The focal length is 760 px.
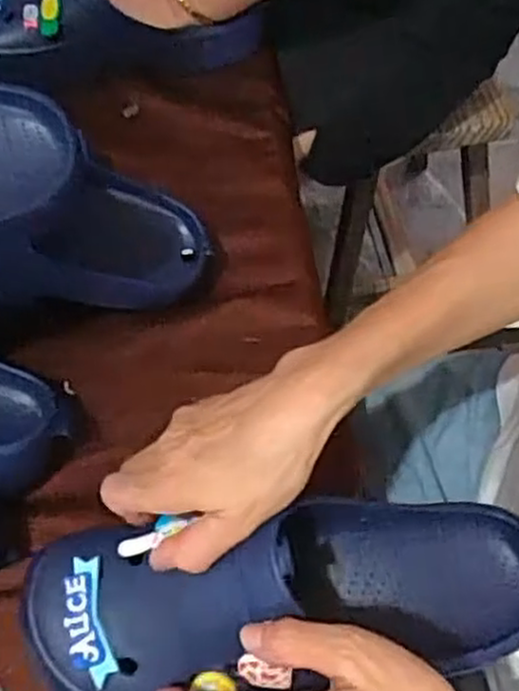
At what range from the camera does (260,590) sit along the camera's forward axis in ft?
1.23

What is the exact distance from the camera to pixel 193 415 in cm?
40.2

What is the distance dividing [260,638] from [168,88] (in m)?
0.48

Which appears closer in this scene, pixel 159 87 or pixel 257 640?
pixel 257 640

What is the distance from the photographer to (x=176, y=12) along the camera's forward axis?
64.4cm

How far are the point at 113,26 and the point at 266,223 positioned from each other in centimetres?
21.9

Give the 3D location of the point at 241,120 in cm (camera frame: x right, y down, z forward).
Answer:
(-1.6, -19.5, 65.0)

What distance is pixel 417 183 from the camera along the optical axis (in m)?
1.38

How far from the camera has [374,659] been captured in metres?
0.33

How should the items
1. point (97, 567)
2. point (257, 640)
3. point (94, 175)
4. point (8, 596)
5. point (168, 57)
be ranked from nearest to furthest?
point (257, 640)
point (97, 567)
point (8, 596)
point (94, 175)
point (168, 57)

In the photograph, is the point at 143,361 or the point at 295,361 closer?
the point at 295,361

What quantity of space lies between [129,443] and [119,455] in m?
0.01

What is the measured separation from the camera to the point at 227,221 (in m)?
0.60

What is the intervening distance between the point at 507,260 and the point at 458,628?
20.7cm

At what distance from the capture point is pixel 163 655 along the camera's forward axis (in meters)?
0.40

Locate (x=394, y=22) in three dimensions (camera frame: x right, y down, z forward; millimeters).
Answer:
(126, -304, 693)

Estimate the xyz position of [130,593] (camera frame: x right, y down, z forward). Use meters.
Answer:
(-0.068, 0.132, 0.412)

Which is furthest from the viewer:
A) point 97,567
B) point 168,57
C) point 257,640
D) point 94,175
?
point 168,57

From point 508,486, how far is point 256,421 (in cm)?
26.3

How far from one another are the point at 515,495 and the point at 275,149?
334 mm

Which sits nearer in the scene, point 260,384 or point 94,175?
point 260,384

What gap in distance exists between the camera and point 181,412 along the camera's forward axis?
1.344 ft

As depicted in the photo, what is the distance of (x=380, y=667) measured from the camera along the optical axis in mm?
326
